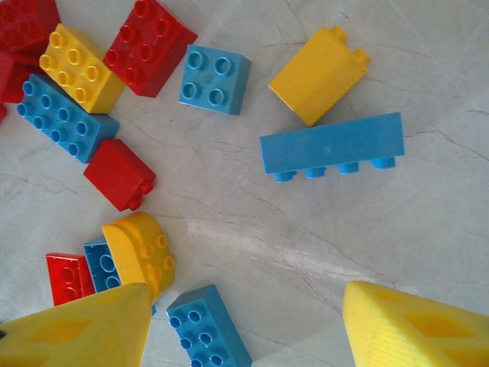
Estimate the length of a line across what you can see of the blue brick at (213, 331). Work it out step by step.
Physical size ≈ 3.6 cm
Opposite edges: (183, 346), (232, 322)
Size in pixels = sqrt((232 - 183)^2 + (346 - 322)^2) = 55 px
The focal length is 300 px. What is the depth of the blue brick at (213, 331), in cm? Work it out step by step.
Depth = focal length * physical size / size in pixels = 300 * 3.6 / 55 = 19.6 cm
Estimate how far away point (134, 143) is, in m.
0.205
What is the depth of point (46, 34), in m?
0.193
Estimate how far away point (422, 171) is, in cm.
15.6
